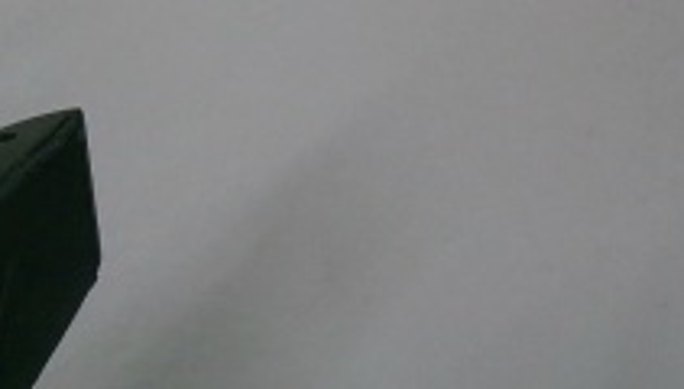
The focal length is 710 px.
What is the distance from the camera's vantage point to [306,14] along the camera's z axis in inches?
7.76

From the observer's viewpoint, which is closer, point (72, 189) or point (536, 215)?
point (72, 189)

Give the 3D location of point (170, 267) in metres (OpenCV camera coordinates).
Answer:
(-0.037, 0.016, 0.156)

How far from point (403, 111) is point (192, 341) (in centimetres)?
8.3

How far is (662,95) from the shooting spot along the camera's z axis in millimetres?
222

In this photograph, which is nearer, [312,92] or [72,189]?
[72,189]

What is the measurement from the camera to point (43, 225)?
0.267 ft

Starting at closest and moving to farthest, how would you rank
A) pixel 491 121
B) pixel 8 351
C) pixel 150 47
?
pixel 8 351, pixel 150 47, pixel 491 121

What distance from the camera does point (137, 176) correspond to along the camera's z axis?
162 mm

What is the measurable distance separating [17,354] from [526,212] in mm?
140

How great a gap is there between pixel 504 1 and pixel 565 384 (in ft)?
0.39

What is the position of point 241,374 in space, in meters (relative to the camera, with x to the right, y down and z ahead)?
(-0.021, 0.037, 0.150)

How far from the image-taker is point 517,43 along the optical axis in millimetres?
215

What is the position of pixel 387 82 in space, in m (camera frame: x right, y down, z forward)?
(0.013, -0.031, 0.195)

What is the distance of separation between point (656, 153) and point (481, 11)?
0.224ft

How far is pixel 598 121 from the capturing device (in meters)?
0.21

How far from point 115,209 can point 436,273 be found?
0.08m

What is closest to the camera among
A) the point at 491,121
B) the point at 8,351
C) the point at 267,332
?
the point at 8,351

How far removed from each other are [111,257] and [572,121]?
0.440 feet

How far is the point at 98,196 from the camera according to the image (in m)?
0.16

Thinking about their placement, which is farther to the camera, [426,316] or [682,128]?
[682,128]

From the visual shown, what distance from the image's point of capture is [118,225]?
0.16 metres

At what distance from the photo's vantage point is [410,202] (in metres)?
0.18
